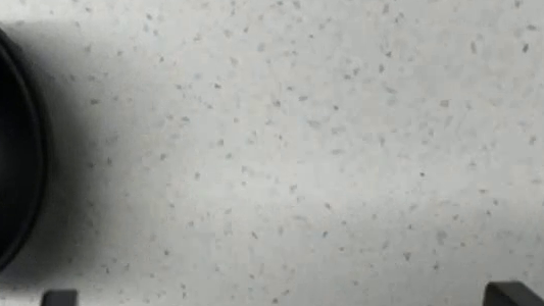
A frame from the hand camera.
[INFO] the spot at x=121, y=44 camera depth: 32.1 cm.
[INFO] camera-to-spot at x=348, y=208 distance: 32.3 cm.
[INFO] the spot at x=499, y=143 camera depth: 31.8 cm.
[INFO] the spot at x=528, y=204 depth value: 31.9 cm.
